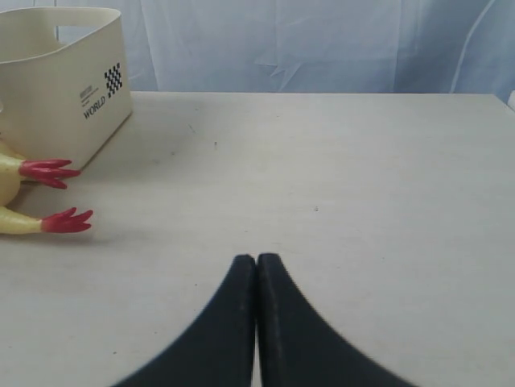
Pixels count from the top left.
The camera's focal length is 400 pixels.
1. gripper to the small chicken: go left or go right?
Left
